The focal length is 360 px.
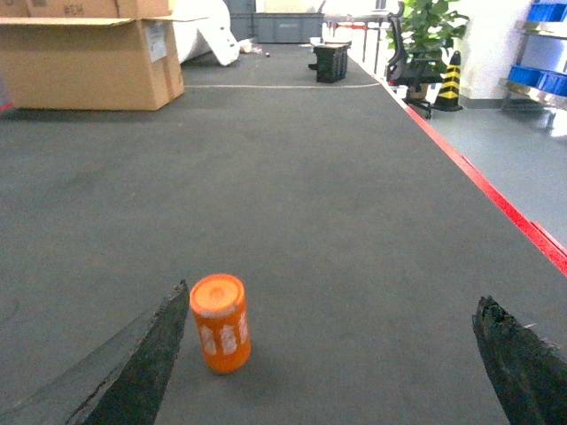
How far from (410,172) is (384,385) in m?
0.50

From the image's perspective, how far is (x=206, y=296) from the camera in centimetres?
29.8

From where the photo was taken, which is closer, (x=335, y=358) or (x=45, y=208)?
(x=335, y=358)

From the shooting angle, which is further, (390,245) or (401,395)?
(390,245)

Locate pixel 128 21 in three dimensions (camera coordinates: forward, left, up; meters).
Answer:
(0.908, 0.413, 0.515)

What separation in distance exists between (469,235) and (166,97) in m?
1.01

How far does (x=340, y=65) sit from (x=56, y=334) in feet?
4.68

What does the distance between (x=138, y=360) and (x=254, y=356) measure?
288 mm

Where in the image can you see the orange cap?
(217,293)

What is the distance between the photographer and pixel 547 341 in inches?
2.97

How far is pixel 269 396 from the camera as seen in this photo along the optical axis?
0.31 m

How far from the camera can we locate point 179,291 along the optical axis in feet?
0.32

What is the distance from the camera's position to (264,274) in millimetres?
446

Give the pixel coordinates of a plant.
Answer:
(431, 31)

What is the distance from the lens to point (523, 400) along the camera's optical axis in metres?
0.08

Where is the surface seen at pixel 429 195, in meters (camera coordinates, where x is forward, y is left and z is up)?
(0.636, -0.250, 0.047)

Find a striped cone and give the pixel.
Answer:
(450, 81)

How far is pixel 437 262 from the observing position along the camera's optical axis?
470mm

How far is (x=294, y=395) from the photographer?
0.31 metres

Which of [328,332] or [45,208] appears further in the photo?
[45,208]
